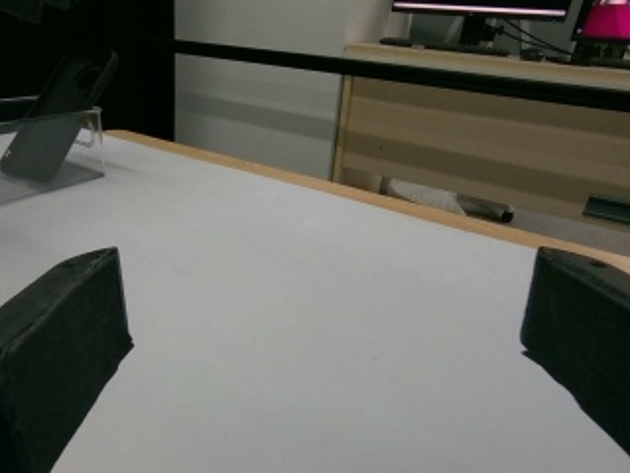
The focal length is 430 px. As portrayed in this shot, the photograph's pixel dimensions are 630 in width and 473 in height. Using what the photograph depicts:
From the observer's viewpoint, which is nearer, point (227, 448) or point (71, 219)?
point (227, 448)

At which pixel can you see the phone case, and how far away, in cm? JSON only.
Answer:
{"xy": [58, 117], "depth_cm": 38.9}

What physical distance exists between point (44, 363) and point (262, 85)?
166.7 centimetres

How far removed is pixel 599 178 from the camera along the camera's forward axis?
1.278 meters

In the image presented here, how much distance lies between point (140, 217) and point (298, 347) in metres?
0.216

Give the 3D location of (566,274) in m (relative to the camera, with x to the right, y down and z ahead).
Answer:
(0.047, 0.007, 0.083)

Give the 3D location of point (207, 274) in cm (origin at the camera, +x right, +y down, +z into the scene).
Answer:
(-7.8, 2.8, 30.7)

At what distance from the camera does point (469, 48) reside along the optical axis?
4.996 feet

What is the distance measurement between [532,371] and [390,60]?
4.270ft

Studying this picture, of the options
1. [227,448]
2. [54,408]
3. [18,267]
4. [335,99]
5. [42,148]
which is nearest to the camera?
[54,408]

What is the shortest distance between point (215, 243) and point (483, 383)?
22.0 cm

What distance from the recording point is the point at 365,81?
1473mm

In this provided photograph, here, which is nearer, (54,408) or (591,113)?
(54,408)

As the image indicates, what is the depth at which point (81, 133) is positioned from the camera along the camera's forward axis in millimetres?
417

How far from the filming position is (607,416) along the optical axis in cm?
7.6

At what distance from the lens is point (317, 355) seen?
24.3cm

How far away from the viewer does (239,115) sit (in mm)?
1707

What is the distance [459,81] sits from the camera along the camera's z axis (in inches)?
41.09
